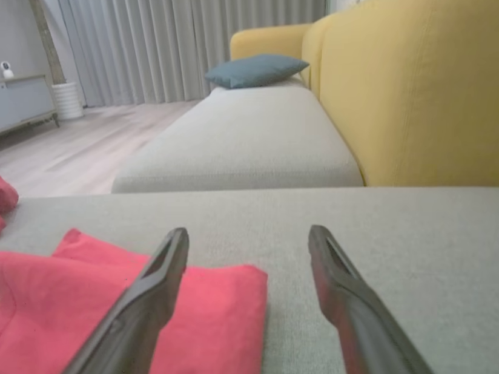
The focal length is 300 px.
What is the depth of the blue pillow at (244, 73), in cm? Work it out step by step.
Physical span ≈ 54.4 cm
Edge pixels: (210, 81), (304, 61)
Apparent span = √((304 − 210)² + (81 − 61)²) = 96 px
Distance from the camera = focal length × physical span ÷ apparent span = 300 × 54.4 ÷ 96 = 170.0 cm
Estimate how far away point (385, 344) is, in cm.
6.3
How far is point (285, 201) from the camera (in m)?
0.393
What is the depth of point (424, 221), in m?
0.324
